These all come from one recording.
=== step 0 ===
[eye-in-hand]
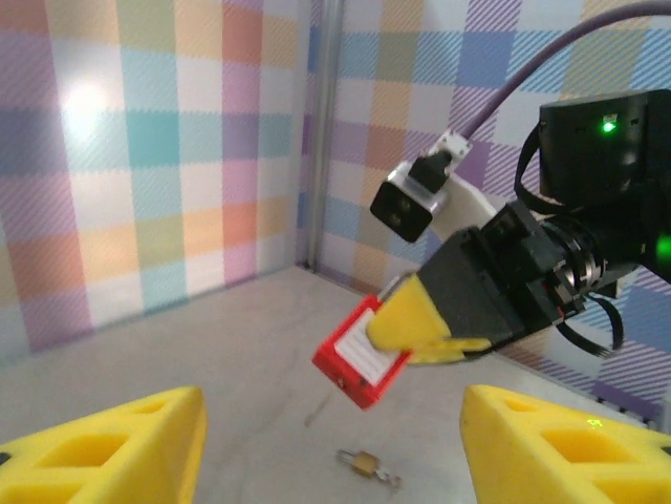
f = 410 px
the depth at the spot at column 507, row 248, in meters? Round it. 0.22 meters
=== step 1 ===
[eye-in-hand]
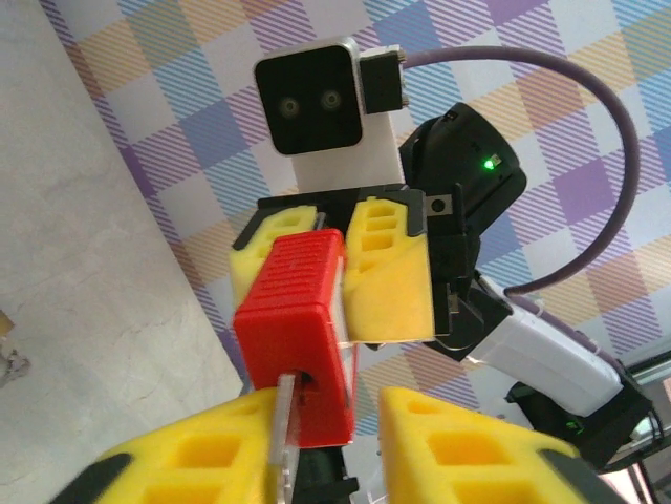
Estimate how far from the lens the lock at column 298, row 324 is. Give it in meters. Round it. 0.08 meters
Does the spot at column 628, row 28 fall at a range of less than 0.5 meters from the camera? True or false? false
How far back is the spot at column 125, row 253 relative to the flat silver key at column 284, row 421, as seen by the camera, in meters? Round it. 0.42 meters
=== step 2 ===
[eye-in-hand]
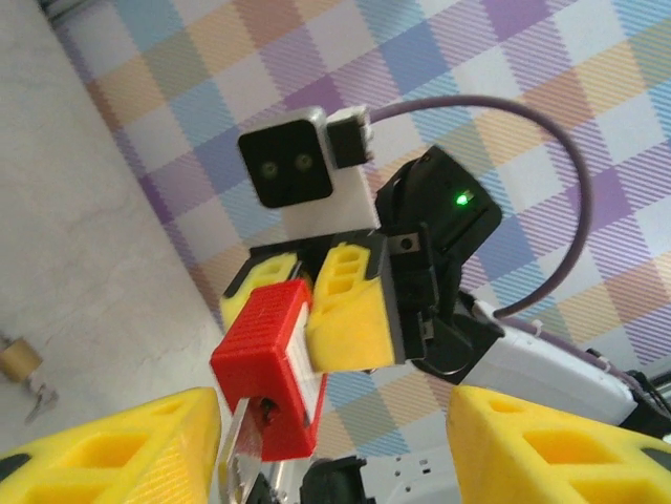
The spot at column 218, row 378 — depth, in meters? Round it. 0.11 meters
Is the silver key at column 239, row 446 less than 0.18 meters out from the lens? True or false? true
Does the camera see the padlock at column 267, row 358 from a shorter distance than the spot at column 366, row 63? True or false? true
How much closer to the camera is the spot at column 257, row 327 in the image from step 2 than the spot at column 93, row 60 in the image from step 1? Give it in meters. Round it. 0.54 meters
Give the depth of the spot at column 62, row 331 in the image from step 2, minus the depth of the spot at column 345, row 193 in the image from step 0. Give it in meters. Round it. -0.60 meters
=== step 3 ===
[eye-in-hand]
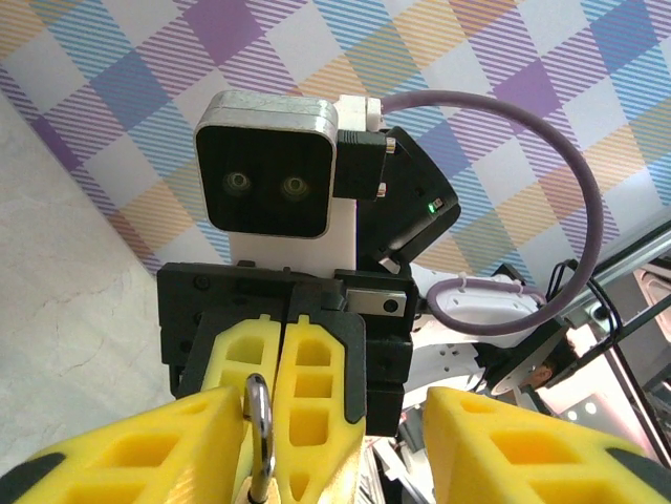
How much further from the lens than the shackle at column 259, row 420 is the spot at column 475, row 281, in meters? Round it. 0.28 meters
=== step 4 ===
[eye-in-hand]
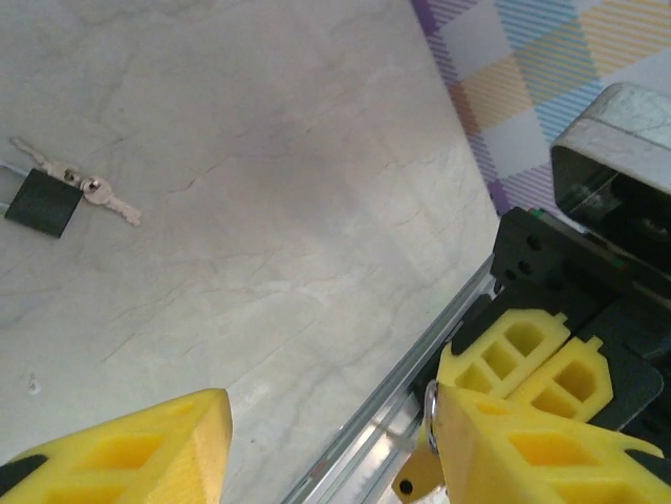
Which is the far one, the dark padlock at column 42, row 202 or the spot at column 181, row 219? the spot at column 181, row 219
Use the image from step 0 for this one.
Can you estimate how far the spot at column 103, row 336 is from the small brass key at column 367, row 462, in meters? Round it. 0.46 meters
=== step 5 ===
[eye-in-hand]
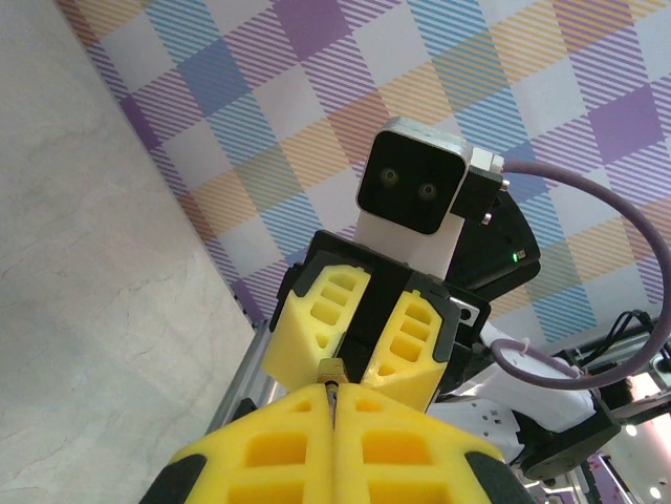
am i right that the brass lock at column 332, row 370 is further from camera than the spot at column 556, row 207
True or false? false
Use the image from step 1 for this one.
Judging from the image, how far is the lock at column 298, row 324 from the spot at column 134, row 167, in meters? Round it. 0.70 meters
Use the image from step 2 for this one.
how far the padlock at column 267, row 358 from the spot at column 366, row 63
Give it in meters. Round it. 0.66 meters
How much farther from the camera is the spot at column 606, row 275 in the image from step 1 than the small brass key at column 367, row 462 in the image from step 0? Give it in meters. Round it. 0.26 meters
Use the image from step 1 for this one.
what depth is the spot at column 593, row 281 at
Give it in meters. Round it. 0.72 meters
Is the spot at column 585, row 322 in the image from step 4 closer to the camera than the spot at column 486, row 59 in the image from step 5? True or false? true
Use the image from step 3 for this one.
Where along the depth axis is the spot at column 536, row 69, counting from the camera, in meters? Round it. 0.66 meters
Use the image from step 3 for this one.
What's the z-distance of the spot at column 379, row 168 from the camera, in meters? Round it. 0.13 meters
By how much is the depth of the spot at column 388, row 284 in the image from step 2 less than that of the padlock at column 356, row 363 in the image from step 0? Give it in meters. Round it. 0.04 meters
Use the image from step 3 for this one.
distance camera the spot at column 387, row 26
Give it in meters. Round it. 0.63 meters
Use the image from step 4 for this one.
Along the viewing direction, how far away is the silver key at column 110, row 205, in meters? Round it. 0.26 meters
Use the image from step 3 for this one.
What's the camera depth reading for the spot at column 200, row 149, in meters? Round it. 0.12 meters
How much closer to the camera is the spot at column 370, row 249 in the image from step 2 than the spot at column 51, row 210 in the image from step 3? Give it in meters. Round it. 0.31 meters
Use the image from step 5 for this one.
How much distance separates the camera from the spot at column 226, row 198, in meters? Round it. 0.70 meters
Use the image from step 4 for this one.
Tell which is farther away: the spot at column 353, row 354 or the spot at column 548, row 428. the spot at column 353, row 354
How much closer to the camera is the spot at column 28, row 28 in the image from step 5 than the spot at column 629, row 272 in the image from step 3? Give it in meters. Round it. 0.25 meters
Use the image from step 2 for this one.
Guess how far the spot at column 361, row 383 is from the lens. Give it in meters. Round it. 0.75 meters
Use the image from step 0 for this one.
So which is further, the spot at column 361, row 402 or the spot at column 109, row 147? the spot at column 109, row 147
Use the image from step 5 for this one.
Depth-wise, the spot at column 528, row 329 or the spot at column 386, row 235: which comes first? the spot at column 386, row 235
